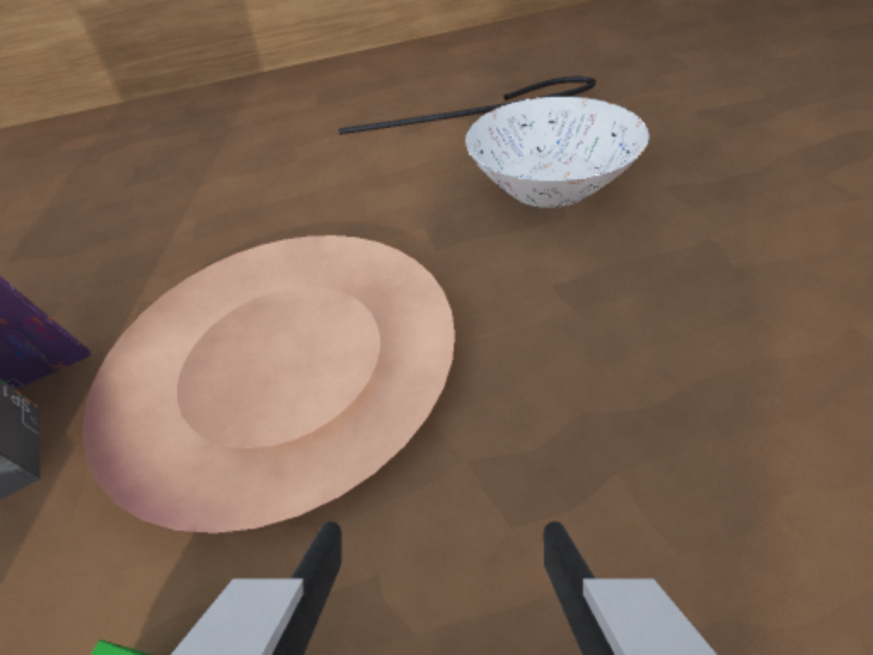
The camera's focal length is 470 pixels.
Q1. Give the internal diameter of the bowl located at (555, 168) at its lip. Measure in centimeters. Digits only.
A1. 15

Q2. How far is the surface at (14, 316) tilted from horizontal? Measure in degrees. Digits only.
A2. 80

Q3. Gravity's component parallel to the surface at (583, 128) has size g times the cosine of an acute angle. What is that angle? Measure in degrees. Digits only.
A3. 38

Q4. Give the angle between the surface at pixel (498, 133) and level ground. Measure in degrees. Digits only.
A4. 53

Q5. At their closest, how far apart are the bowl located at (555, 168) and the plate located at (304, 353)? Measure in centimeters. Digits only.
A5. 9

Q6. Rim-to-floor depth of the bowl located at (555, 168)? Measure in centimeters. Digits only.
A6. 4

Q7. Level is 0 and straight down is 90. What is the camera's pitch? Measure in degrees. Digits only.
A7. 47

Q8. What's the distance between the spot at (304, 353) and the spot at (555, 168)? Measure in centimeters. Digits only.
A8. 28

